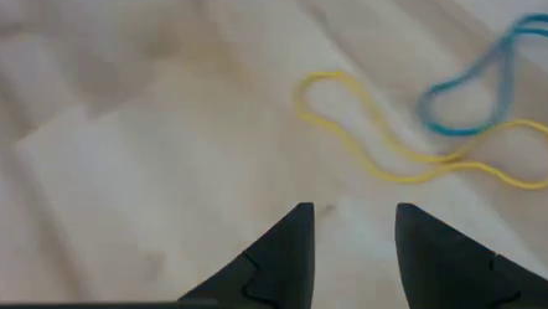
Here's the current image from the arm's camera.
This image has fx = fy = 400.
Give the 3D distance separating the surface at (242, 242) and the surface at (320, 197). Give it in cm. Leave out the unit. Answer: 4.4
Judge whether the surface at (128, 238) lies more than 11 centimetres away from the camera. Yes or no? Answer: yes
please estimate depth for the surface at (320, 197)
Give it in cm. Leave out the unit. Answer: 20.1
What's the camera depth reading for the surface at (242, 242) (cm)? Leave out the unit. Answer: 20.2
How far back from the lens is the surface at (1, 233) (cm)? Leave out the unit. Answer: 23.0
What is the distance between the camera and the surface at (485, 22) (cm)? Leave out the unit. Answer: 21.2
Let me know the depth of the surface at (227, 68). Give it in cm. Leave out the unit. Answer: 23.6
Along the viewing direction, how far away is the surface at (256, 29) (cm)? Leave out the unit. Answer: 24.1
